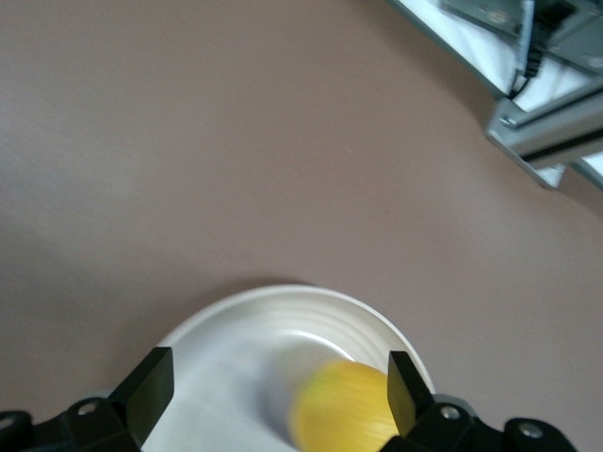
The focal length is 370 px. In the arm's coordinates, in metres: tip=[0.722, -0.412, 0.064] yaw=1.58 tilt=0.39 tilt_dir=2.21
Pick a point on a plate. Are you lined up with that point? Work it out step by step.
Plate: at (236, 334)
Going straight down, the gripper lands at: (257, 347)
Error right in the image: about -0.013 m
Error up in the image: about 0.008 m
Image right, in the arm's axes = (cos(yaw), sin(yaw)) = (cos(1.58), sin(1.58)) = (-0.009, 1.000)
Image up, in the arm's axes = (-sin(yaw), cos(yaw)) = (-1.000, -0.009)
Move = error right * image right + error up * image up = -0.013 * (-0.009, 1.000) + 0.008 * (-1.000, -0.009) = (-0.008, -0.013) m
Target = tip + move = (0.722, -0.412) + (-0.008, -0.013) = (0.714, -0.425) m
Length of the move = sqrt((-0.008)^2 + (-0.013)^2) = 0.015 m
Lined up (within 0.02 m)? 0.015 < 0.02, so yes
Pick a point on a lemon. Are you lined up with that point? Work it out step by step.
Lemon: at (344, 411)
Going straight down, the gripper lands at: (257, 347)
Error right in the image: about 0.034 m
Error up in the image: about -0.025 m
Image right, in the arm's axes = (cos(yaw), sin(yaw)) = (cos(1.58), sin(1.58)) = (-0.009, 1.000)
Image up, in the arm's axes = (-sin(yaw), cos(yaw)) = (-1.000, -0.009)
Move = error right * image right + error up * image up = 0.034 * (-0.009, 1.000) + (-0.025) * (-1.000, -0.009) = (0.025, 0.034) m
Target = tip + move = (0.722, -0.412) + (0.025, 0.034) = (0.747, -0.378) m
Length of the move = sqrt(0.025^2 + 0.034^2) = 0.042 m
Lined up (within 0.02 m)? 0.042 >= 0.02, so no
